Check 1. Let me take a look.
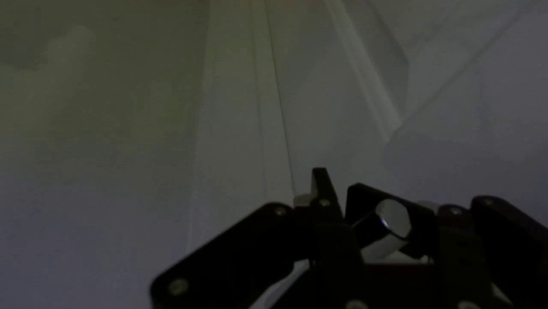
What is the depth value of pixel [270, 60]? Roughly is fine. 482 mm
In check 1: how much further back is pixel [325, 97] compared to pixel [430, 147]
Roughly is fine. 134 mm
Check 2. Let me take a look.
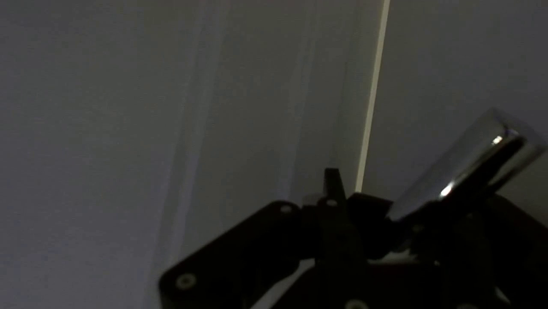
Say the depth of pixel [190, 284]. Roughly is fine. 84 mm
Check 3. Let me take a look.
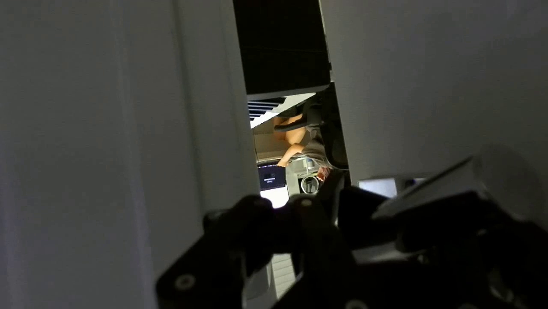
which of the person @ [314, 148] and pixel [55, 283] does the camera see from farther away The person @ [314, 148]
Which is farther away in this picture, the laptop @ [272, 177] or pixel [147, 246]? The laptop @ [272, 177]
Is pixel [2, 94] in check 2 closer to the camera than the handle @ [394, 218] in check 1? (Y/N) N
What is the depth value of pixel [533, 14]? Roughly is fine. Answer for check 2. 145 mm
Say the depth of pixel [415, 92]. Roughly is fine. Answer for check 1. 228 mm
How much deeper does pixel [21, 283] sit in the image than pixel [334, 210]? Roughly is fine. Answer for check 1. 161 mm
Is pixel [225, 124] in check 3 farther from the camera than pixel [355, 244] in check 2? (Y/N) Y
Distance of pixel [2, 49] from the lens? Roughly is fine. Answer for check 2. 248 mm
